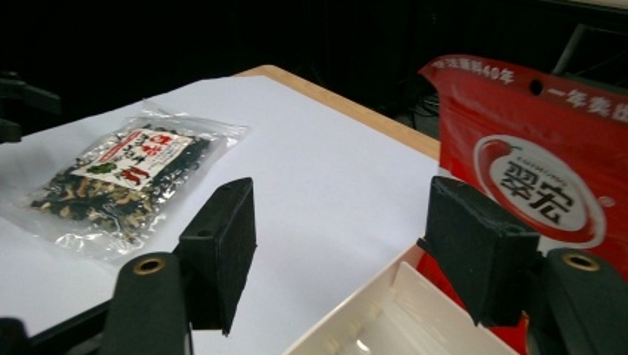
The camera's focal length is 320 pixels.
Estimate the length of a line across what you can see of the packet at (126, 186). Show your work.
Actual span ~ 26.8 cm
Endpoints: (54, 242), (214, 120)
Span in the image = sqrt((214 - 54)**2 + (242 - 120)**2) = 201 px
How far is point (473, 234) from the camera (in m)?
0.08
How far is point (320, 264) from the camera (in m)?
0.33
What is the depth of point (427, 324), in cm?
26.9
